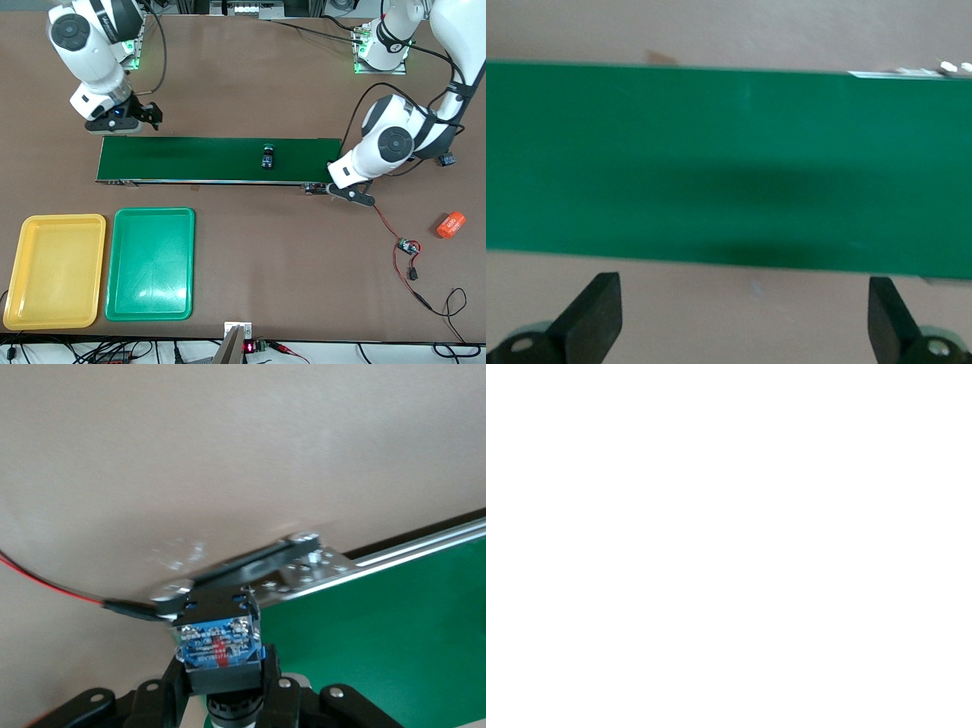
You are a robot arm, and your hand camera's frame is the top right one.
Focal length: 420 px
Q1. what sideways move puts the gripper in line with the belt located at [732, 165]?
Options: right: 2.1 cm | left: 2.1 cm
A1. left: 2.1 cm

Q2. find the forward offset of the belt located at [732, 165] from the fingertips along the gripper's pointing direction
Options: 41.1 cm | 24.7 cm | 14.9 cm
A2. 14.9 cm

